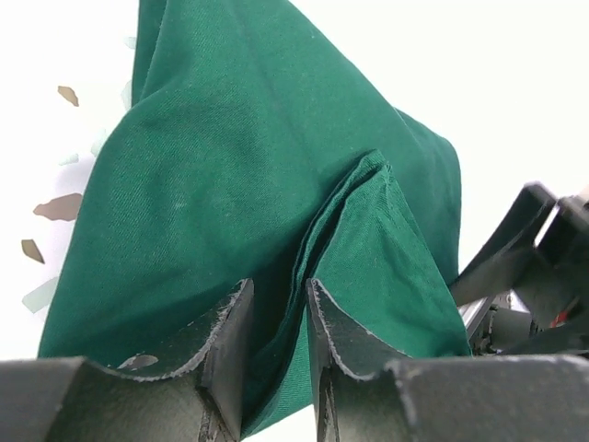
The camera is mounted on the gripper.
the green cloth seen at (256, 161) forward offset from the fingertips along the approach axis: 0.040m
left or right from the gripper to the green cloth: Left
